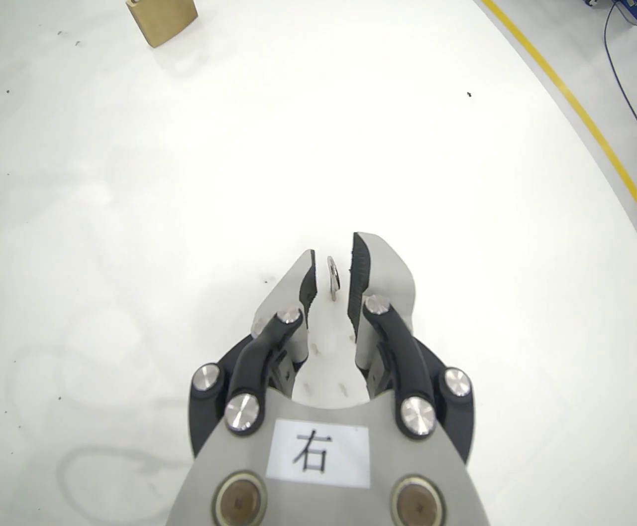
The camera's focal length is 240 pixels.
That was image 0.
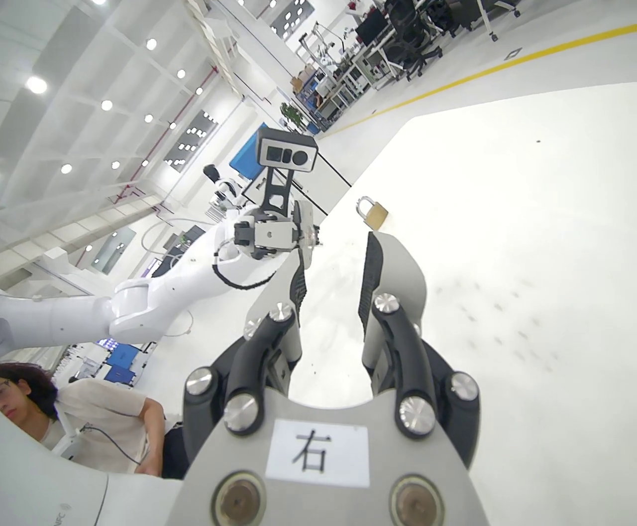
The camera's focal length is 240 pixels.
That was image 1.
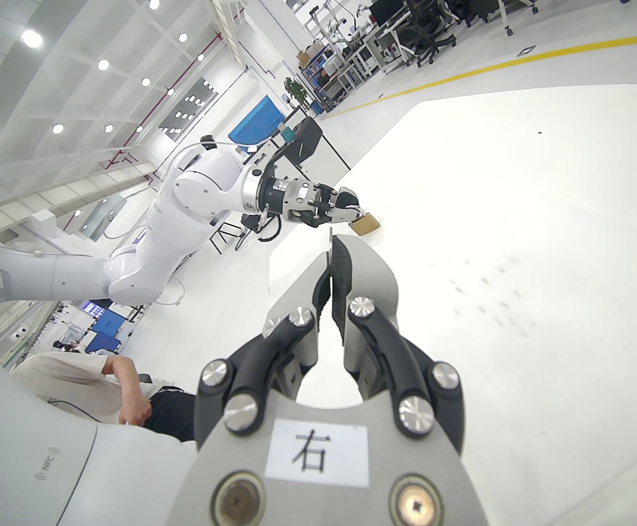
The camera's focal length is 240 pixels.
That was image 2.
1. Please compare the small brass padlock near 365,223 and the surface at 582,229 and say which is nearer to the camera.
the surface at 582,229
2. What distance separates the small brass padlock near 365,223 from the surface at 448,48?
approx. 429.5 cm
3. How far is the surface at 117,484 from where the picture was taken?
approx. 26.2 cm
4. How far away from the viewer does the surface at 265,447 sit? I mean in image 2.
approx. 5.2 cm
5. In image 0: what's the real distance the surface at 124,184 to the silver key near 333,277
approx. 14.6 cm
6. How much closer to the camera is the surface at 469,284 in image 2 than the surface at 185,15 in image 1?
339.0 cm
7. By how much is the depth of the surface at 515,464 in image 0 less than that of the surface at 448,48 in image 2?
298.3 cm
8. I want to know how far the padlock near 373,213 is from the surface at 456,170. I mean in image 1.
approx. 14.3 cm
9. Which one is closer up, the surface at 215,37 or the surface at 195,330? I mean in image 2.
the surface at 195,330
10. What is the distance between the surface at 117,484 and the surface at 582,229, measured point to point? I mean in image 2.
approx. 57.1 cm
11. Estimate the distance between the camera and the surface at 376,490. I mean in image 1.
approx. 4.5 cm
